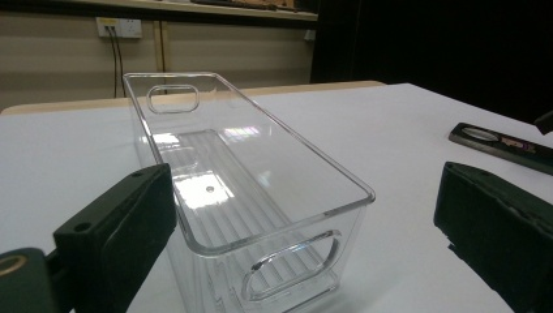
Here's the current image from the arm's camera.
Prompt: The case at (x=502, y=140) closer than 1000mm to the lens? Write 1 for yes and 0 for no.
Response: 1

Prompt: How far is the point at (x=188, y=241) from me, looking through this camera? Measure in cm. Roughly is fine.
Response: I'd estimate 11cm.

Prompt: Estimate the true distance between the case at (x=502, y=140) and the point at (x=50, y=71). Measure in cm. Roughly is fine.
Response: Just about 153cm.

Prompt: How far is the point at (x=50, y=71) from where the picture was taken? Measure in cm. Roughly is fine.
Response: Looks like 117cm.

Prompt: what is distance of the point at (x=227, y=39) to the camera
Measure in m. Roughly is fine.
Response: The point at (x=227, y=39) sits about 1.62m away.

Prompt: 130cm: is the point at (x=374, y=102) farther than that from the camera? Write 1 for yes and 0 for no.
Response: 0

